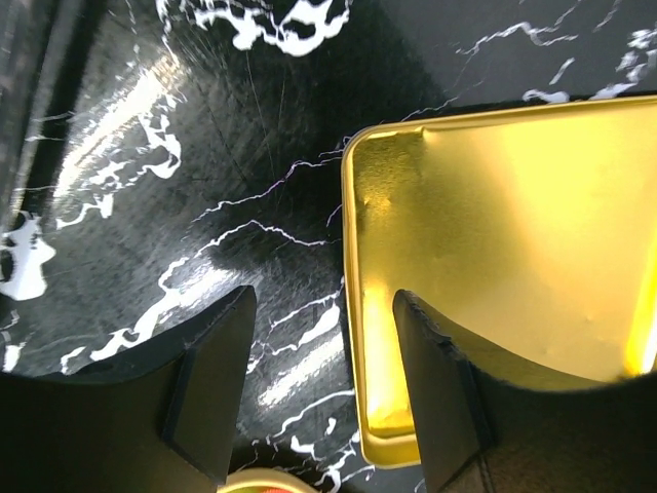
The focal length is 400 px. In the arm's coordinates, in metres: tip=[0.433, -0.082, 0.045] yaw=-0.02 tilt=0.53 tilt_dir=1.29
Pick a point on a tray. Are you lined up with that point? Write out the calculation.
Tray: at (514, 216)
Where the gripper would land: (315, 268)
Gap right in the image ≈ 0.091 m
Gap up in the image ≈ 0.023 m
Image right, in the arm's axes = (cos(yaw), sin(yaw)) = (cos(-0.02), sin(-0.02)) = (1.000, -0.020)
Image up, in the arm's axes = (-sin(yaw), cos(yaw)) = (0.020, 1.000)
Move = gap right × image right + gap up × image up = 0.091 × (1.000, -0.020) + 0.023 × (0.020, 1.000) = (0.091, 0.021) m
Goal = tip + move = (0.433, -0.082) + (0.091, 0.021) = (0.524, -0.061) m
Distance to move = √(0.091² + 0.021²) = 0.093 m
Lined up (within 0.02 m)? 0.093 ≥ 0.02, so no
